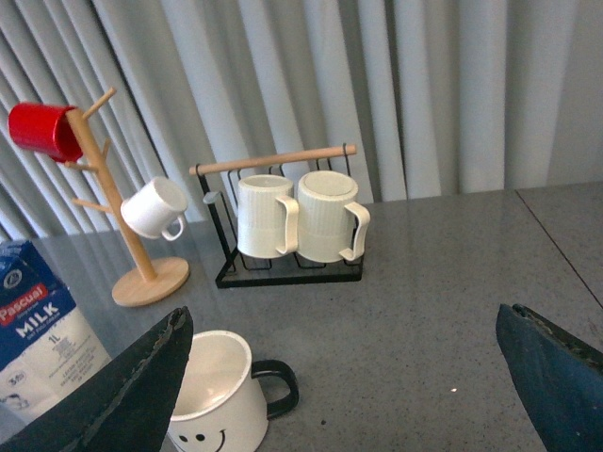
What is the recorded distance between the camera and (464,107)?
640 mm

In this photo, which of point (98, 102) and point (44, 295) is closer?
point (44, 295)

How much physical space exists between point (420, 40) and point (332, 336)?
46.5 cm

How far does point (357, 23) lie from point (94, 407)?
2.142 feet

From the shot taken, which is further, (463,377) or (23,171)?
(23,171)

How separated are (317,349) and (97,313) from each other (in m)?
0.38

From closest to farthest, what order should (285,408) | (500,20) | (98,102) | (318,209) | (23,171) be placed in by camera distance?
(285,408), (318,209), (98,102), (500,20), (23,171)

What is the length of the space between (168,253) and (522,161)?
678 millimetres

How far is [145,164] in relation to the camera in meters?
0.76

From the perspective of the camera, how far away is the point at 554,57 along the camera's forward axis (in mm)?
578

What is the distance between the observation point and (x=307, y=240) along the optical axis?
0.48 meters

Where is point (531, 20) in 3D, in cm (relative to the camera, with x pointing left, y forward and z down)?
(-34.8, 56.3, -31.9)

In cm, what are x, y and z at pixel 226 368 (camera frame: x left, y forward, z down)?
(7.4, 36.8, 13.6)

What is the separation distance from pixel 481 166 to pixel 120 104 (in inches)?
26.48

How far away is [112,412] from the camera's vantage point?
0.07 metres

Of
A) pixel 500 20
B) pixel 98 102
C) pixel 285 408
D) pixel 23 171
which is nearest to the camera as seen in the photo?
pixel 285 408

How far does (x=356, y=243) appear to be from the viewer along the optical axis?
0.46 m

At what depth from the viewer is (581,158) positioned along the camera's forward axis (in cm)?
66.5

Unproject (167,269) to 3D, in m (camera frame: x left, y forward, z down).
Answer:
(0.230, 0.639, 0.067)

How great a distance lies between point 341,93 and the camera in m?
0.64

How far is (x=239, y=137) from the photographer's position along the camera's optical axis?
0.70 metres

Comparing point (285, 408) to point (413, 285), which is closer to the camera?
point (285, 408)

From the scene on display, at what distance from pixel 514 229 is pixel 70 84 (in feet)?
2.62
